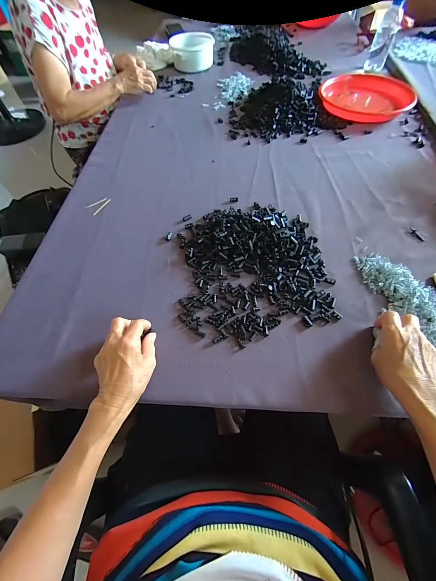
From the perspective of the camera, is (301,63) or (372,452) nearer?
(372,452)

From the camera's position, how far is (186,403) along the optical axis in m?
0.355

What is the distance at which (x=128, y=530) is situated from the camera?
31.1 centimetres

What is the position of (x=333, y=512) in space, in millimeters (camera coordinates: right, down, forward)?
(166, 318, 374)

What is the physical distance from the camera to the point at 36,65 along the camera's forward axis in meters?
0.757

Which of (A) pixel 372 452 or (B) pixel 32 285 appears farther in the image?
(A) pixel 372 452

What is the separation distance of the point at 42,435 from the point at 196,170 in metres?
0.795

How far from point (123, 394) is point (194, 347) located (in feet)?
0.394

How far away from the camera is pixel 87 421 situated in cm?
31.5

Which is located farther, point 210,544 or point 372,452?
point 372,452

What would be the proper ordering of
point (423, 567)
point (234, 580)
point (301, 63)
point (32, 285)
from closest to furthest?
point (234, 580) → point (423, 567) → point (32, 285) → point (301, 63)

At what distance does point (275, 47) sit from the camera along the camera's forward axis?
965 mm

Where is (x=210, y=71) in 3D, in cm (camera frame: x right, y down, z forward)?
(-2.7, -84.9, 100.7)

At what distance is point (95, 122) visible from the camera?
951mm

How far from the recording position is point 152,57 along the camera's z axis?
104.1 centimetres

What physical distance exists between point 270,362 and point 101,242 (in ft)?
1.344

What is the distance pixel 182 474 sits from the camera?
42.1cm

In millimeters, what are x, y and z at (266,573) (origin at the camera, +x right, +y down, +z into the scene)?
(46, 267, 246)

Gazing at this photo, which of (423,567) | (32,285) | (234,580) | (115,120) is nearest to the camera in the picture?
(234,580)

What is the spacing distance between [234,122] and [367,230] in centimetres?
51.9

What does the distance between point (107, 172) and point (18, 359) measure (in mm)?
488

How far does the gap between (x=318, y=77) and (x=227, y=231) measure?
2.781ft

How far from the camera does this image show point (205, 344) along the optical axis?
401mm
